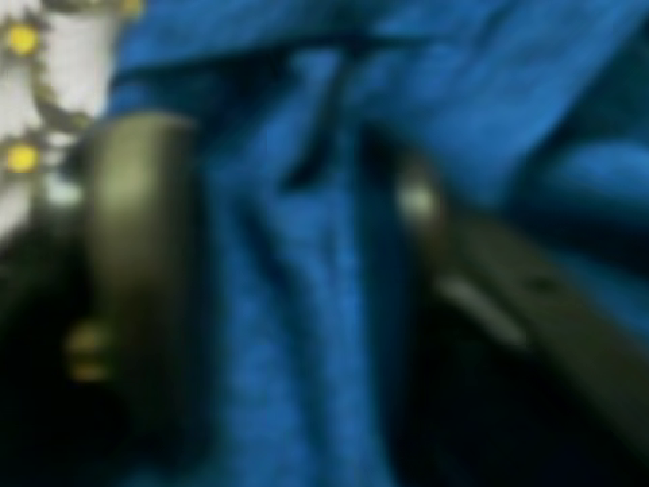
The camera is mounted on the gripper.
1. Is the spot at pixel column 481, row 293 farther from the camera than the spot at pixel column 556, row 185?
No.
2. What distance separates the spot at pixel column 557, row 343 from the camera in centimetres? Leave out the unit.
7.5
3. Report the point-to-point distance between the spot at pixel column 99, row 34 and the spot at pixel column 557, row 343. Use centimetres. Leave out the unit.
12.0
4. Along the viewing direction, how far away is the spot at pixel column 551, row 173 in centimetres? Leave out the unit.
12.0
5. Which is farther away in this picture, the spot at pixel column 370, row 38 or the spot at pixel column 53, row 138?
spot at pixel column 53, row 138
